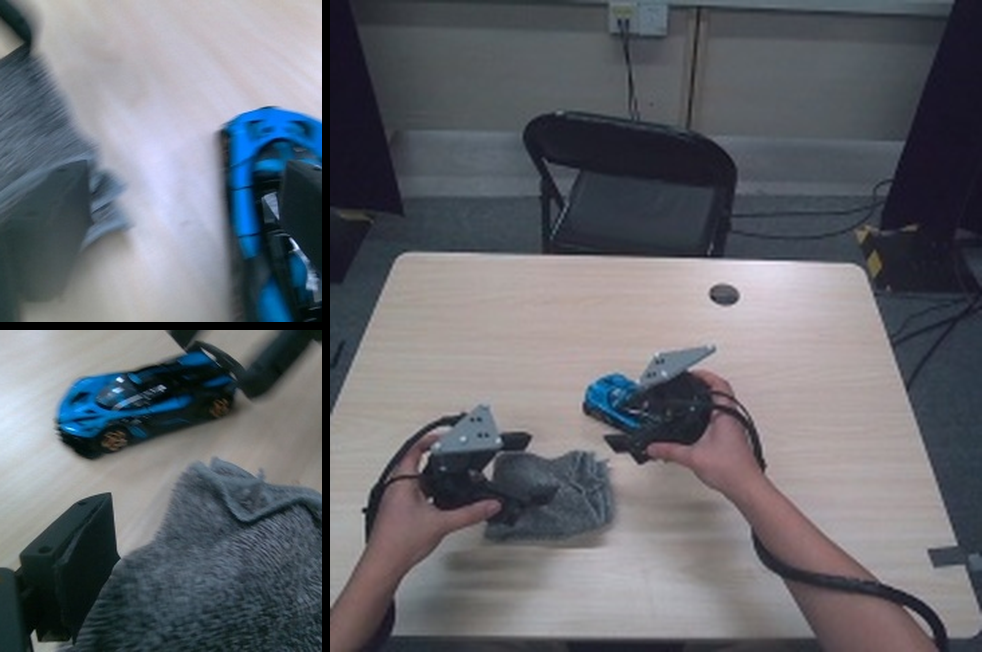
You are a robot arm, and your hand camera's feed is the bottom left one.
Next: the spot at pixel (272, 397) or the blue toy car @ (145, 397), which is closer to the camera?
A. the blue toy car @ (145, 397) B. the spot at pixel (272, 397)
A
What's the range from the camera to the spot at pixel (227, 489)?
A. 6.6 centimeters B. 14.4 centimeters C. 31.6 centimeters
B
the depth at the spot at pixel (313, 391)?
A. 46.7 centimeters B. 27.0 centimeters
B
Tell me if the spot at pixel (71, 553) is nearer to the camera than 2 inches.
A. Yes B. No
B
